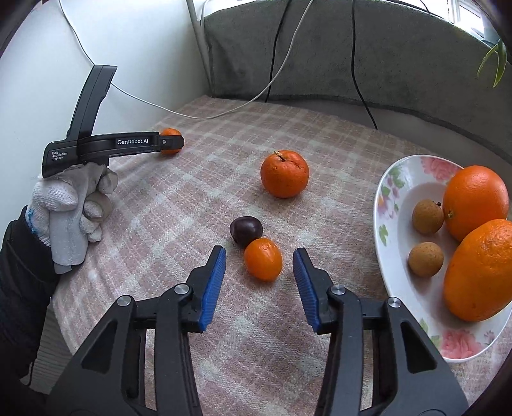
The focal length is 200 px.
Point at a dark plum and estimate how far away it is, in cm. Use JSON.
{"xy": [245, 230], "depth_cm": 13.5}
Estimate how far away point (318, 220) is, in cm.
15.1
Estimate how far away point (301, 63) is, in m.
0.25
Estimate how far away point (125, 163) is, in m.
0.27
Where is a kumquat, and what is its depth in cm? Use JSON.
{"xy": [263, 259], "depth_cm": 11.8}
